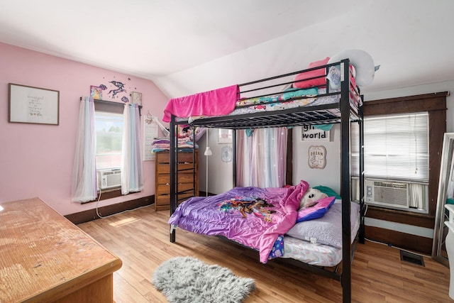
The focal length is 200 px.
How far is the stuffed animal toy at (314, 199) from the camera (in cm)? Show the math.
Endpoints: (299, 209), (324, 193)
Physical span ≈ 35.7 cm
Apparent span = √((324 - 299)² + (209 - 193)²) = 30 px
Distance from the camera = focal length · physical span / apparent span = 200 · 35.7 / 30 = 238.0 cm
